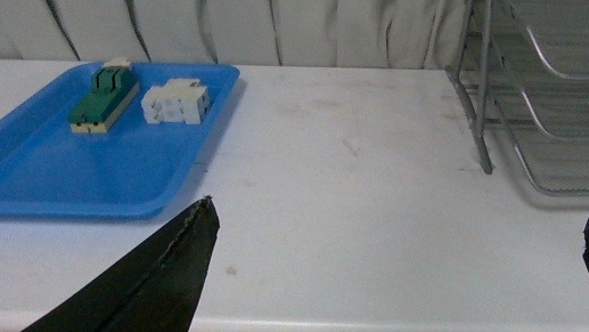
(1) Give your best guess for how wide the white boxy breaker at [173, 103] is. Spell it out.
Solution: nine centimetres
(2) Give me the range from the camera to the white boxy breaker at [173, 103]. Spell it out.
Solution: sixty centimetres
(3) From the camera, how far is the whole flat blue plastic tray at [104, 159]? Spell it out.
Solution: fifty-four centimetres
